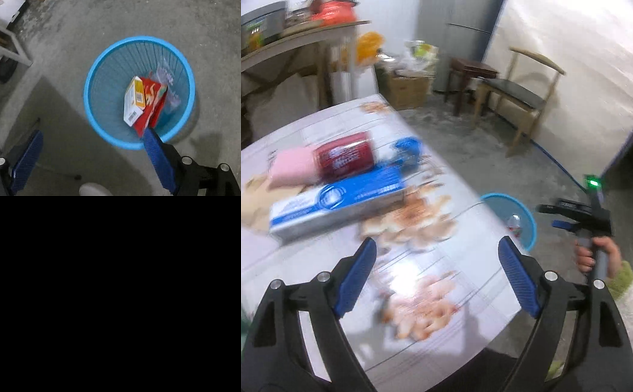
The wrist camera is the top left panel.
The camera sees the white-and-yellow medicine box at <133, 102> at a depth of 411mm.
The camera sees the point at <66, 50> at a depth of 702mm.
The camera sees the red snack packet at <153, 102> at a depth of 354mm.
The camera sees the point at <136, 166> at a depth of 481mm.
